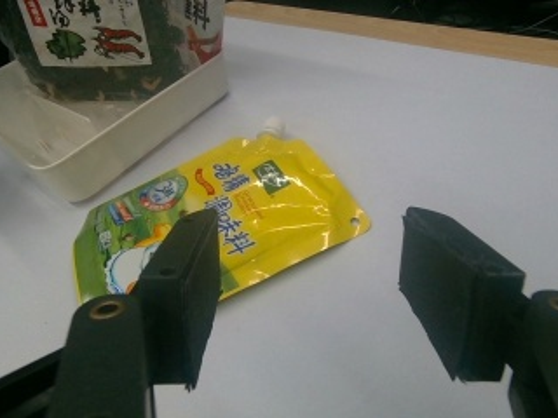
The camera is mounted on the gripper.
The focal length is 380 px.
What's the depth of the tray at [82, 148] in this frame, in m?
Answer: 0.312 metres.
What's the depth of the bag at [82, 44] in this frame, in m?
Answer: 0.334 metres.
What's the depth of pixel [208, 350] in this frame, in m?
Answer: 0.228 metres.
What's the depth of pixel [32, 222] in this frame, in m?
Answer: 0.341 metres.
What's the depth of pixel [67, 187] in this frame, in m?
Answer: 0.323 metres.
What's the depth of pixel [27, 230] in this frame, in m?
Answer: 0.335 metres.
